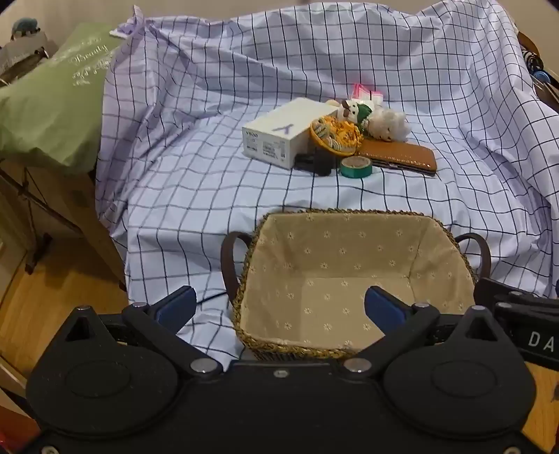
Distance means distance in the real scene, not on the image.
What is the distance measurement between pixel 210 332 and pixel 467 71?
30.90 inches

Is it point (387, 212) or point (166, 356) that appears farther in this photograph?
point (387, 212)

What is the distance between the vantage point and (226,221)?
337mm

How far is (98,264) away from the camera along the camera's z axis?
1.031 meters

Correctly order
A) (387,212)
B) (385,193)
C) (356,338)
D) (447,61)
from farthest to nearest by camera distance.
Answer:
(447,61) > (385,193) > (387,212) > (356,338)

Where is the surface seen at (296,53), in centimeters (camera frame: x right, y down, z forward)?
(3.5, -41.5, 52.2)

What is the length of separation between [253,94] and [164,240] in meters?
0.433

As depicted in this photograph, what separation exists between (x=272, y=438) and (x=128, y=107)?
0.514 metres

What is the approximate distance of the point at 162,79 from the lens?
452 mm

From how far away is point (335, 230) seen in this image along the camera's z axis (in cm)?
32.9

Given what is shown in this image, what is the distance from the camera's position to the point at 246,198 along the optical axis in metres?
0.353

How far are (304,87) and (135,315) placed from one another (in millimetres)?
612

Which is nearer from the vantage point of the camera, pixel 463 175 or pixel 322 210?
pixel 322 210

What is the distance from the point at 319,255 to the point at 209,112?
1.407 ft

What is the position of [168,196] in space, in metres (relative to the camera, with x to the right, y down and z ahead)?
(-0.174, -0.048, 0.375)

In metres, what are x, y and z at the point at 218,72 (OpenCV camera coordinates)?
(-0.151, -0.373, 0.535)

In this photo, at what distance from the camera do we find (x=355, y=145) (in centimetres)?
38.6

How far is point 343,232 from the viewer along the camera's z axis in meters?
0.330

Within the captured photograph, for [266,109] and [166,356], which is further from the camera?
[266,109]

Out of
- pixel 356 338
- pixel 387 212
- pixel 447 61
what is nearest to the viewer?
pixel 356 338

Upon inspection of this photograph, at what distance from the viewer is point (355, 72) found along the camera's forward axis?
0.524 metres

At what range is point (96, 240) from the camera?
647 mm

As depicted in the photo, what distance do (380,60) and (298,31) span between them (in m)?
0.210
